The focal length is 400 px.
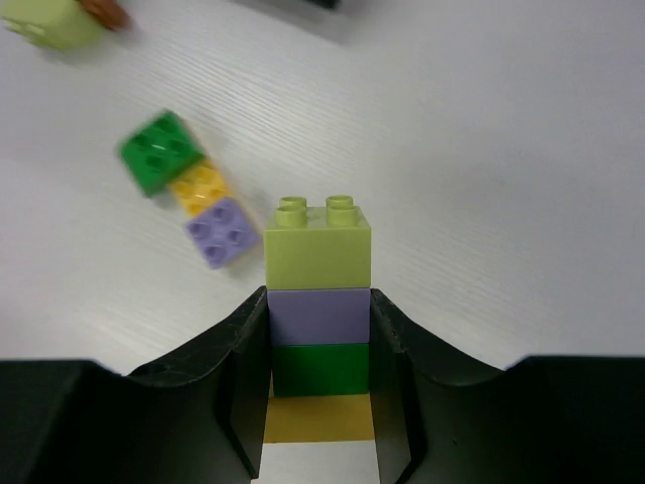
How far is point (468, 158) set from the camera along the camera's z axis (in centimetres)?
24.8

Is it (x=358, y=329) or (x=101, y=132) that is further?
(x=101, y=132)

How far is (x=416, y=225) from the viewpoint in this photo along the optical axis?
250 millimetres

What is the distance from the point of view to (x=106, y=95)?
0.862 ft

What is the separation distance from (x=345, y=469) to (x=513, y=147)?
230mm

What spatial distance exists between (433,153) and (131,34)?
21.4 centimetres

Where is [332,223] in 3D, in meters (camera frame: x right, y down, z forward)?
(0.004, -0.005, 0.124)

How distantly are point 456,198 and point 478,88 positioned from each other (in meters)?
0.07

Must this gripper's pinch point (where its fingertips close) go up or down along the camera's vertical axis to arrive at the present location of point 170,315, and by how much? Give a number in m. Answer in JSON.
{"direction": "down", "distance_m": 0.028}

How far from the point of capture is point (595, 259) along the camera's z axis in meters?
0.24

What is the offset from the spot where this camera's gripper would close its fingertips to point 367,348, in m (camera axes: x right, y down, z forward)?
(0.015, 0.014, -0.022)

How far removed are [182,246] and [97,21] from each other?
15.6 cm

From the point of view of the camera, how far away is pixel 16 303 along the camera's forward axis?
0.874 ft

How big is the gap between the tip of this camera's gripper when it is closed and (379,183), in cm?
12.3

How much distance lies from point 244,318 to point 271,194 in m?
0.15

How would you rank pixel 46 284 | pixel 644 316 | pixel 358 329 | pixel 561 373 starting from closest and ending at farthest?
pixel 561 373
pixel 358 329
pixel 644 316
pixel 46 284

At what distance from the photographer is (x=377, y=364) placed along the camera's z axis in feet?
0.35

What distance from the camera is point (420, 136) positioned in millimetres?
250

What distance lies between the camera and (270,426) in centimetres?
13.5

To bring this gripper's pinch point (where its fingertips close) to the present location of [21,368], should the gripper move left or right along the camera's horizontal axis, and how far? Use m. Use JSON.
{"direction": "left", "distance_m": 0.026}

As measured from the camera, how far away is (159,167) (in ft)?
0.76

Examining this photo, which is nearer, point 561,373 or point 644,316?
point 561,373

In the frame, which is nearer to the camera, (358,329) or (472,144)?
(358,329)

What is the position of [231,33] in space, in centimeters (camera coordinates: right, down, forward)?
(-5.7, -13.5, 25.8)

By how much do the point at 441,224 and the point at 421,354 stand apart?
0.585ft

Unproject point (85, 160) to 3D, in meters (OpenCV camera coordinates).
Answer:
(-0.157, -0.053, 0.264)

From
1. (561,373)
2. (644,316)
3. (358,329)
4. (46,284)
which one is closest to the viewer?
(561,373)
